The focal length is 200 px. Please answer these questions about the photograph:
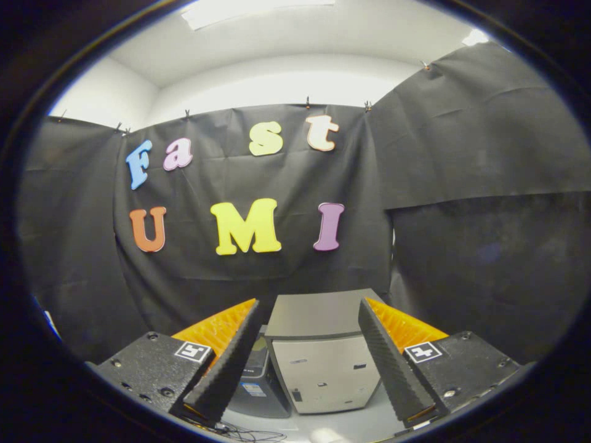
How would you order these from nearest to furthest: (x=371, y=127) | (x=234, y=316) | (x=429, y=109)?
(x=234, y=316) < (x=429, y=109) < (x=371, y=127)

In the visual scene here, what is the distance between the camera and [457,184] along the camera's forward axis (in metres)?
0.503

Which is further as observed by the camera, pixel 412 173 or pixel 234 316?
pixel 412 173

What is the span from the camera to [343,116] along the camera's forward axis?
103.9 centimetres

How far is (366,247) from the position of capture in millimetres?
995

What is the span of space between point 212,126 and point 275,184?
616 millimetres

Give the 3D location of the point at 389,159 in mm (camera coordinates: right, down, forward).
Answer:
(468, -368, 878)

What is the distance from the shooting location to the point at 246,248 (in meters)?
1.007

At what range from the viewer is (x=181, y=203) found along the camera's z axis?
1008mm

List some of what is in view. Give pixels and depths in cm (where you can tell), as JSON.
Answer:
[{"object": "booth wall", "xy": [468, 184], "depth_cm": 45.5}, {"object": "darker grey box", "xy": [259, 387]}, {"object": "tabletop", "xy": [357, 425]}, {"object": "washing machine", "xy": [321, 363], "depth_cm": 42.2}]

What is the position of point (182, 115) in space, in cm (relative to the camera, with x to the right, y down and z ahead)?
(-81.1, -83.9, 100.6)

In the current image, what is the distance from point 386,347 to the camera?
7.6cm

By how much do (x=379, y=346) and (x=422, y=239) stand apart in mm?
808

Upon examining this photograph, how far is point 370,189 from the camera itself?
99.6cm

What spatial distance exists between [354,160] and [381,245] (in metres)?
0.553

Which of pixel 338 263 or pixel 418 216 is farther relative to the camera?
pixel 338 263

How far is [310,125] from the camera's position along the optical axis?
1031 millimetres

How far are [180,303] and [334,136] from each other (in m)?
1.514
